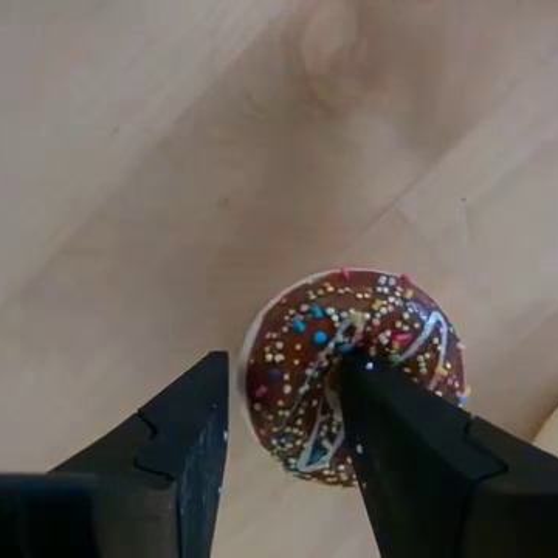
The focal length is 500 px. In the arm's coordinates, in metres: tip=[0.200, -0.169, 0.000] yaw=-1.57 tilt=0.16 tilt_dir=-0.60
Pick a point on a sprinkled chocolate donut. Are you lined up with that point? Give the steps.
Sprinkled chocolate donut: at (351, 309)
Spot straight below the gripper: (269, 371)
Gap right in the image ≈ 0.015 m
Gap up in the image ≈ 0.016 m
Image right, in the arm's axes = (cos(yaw), sin(yaw)) = (cos(-1.57), sin(-1.57)) = (0.001, -1.000)
Image up, in the arm's axes = (-sin(yaw), cos(yaw)) = (1.000, 0.001)
Move = gap right × image right + gap up × image up = 0.015 × (0.001, -1.000) + 0.016 × (1.000, 0.001) = (0.016, -0.015) m
Goal = tip + move = (0.200, -0.169) + (0.016, -0.015) = (0.216, -0.184) m
Length of the move = √(0.016² + (-0.015)²) = 0.022 m
Lined up (within 0.02 m)? 0.022 ≥ 0.02, so no
